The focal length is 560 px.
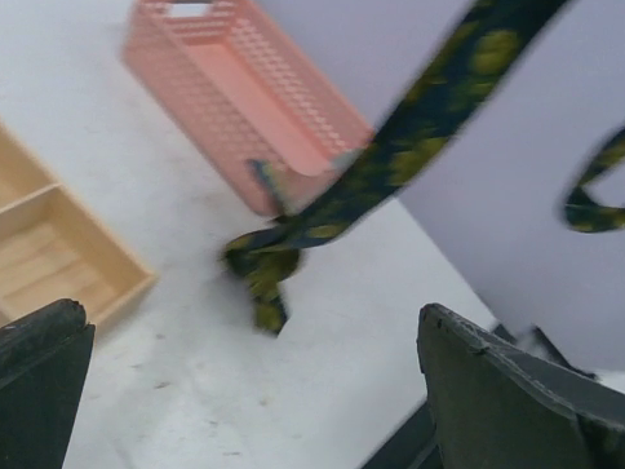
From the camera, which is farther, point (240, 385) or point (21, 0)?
point (21, 0)

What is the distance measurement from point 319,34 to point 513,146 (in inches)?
14.24

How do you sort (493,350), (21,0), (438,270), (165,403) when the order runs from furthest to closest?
(438,270)
(21,0)
(165,403)
(493,350)

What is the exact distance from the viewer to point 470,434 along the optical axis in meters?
0.111

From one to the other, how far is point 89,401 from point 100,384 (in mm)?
16

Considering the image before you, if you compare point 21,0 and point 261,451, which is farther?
point 21,0

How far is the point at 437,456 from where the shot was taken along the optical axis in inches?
22.53

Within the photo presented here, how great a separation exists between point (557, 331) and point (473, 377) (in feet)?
2.589

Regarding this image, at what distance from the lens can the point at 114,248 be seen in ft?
1.455

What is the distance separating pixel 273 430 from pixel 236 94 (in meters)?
0.467

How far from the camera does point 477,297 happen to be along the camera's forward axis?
2.664 feet

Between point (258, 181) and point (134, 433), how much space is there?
0.310m

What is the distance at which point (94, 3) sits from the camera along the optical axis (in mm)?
711

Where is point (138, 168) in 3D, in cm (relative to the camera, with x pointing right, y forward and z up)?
(-18.3, 57.8, 6.9)

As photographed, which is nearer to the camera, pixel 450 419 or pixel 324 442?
pixel 450 419

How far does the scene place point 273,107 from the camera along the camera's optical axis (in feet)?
2.614

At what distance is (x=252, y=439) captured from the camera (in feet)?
1.518

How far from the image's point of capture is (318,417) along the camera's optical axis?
20.34 inches

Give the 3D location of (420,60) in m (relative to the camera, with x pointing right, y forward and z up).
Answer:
(0.157, 0.842, 0.256)

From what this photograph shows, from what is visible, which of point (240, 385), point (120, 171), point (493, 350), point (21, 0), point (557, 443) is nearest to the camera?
point (557, 443)

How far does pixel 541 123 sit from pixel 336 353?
0.431 metres

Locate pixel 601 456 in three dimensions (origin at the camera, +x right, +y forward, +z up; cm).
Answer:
(3.4, 6.7, -2.6)

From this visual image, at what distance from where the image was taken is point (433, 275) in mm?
780
